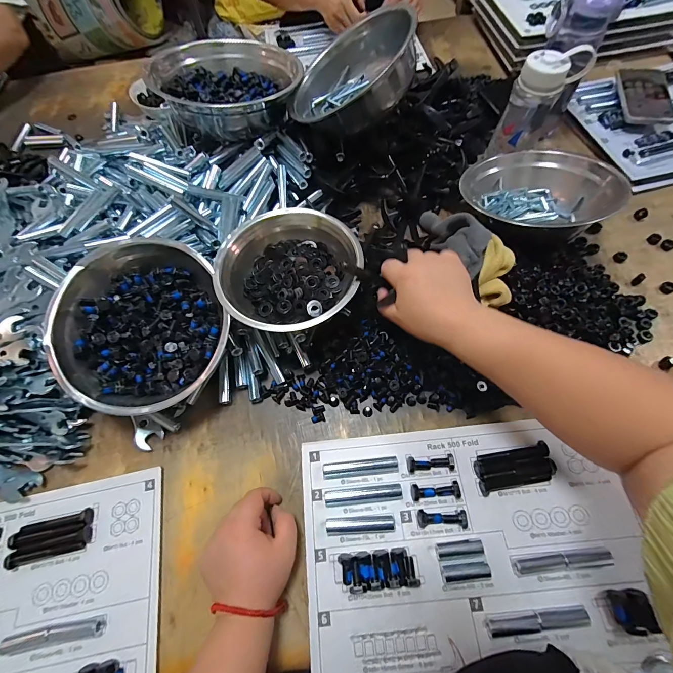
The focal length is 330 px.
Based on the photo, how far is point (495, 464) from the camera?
15.25 inches

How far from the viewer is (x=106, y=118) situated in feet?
2.506

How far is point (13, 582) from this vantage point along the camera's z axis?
37.3 cm

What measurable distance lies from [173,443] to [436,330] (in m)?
0.360

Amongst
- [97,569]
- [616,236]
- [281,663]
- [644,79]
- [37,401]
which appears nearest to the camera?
[281,663]

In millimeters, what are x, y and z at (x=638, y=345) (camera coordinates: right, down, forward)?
(408, 13, 453)

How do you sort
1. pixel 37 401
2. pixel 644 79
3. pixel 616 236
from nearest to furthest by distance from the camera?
pixel 37 401 → pixel 616 236 → pixel 644 79

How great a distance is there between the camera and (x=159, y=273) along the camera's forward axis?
46.1 cm

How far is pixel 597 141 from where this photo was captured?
614 mm

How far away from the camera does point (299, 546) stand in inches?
14.70

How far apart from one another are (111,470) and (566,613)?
53.1 cm

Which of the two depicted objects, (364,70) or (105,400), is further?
(364,70)

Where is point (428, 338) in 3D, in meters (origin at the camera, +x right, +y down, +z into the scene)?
(0.099, 0.002, 0.360)

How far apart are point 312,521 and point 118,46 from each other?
267.0 cm

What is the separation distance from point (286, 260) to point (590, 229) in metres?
0.486

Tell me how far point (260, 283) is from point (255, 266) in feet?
0.104

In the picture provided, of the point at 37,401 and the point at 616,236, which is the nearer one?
the point at 37,401

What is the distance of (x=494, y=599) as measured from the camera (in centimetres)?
34.1

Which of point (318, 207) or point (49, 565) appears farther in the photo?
point (318, 207)

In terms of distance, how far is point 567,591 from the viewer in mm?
341

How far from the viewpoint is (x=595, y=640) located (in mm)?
322

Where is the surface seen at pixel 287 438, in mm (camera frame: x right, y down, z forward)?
(-62, 130, 426)

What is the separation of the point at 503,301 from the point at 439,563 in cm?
30.4
